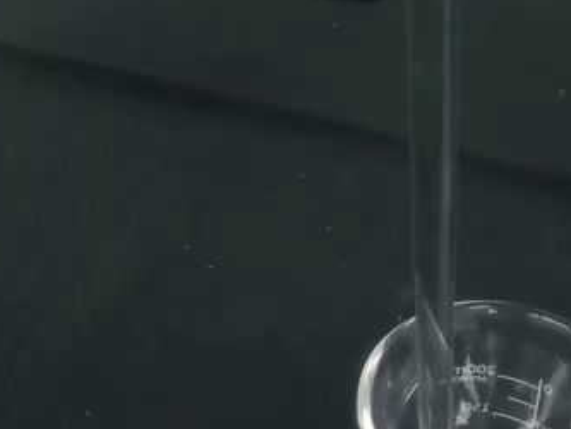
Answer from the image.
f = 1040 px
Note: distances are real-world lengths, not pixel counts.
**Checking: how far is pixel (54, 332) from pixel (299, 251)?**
About 4 inches

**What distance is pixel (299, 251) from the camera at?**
About 17 inches

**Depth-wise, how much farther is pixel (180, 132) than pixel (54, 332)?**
About 3 inches

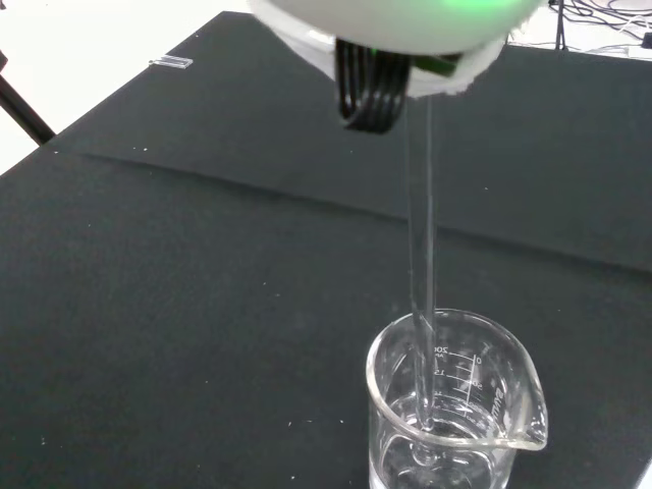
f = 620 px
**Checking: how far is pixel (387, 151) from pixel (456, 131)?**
About 3 inches

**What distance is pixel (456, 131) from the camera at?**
About 22 inches

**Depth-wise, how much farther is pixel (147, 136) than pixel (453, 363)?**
About 11 inches

